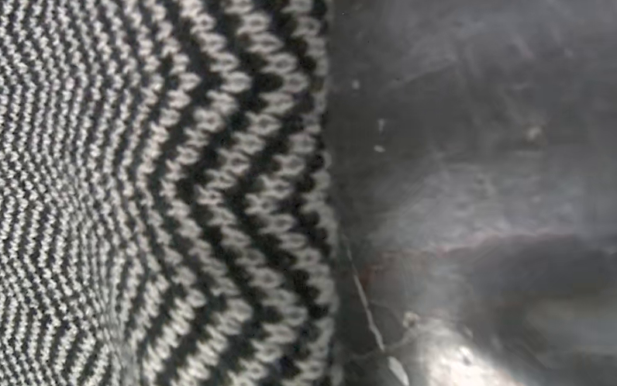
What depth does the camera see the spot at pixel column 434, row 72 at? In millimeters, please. 111 mm.
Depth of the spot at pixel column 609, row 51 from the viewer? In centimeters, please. 9.8 cm.
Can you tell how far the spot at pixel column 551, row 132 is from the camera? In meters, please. 0.105 m.
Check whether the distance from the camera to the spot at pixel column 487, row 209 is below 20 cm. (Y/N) Y.
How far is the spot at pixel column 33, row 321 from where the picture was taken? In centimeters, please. 17.7 cm.
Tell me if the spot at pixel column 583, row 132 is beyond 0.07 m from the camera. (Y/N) Y.
